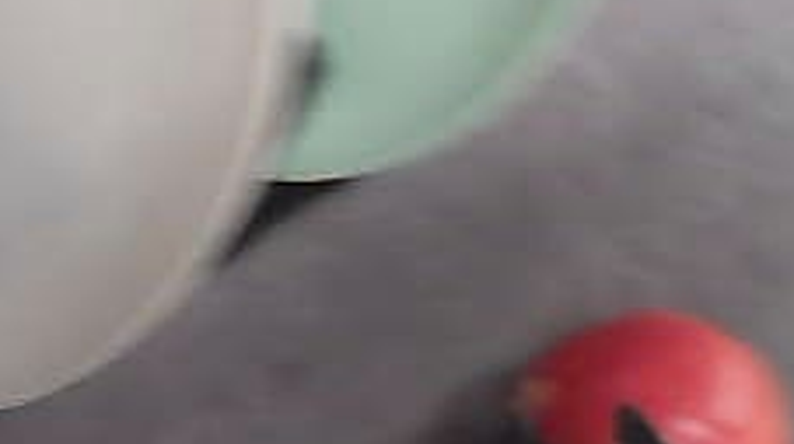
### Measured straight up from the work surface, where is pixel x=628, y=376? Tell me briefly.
Pixel x=628, y=376 is 6.4 centimetres above the work surface.

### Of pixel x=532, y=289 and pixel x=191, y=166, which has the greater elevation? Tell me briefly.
Of pixel x=532, y=289 and pixel x=191, y=166, pixel x=191, y=166 is higher.

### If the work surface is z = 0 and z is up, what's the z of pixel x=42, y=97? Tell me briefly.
Relative to the work surface, the height of pixel x=42, y=97 is 8.2 centimetres.

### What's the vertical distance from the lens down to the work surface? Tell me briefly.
The camera is 38.5 centimetres above the work surface.

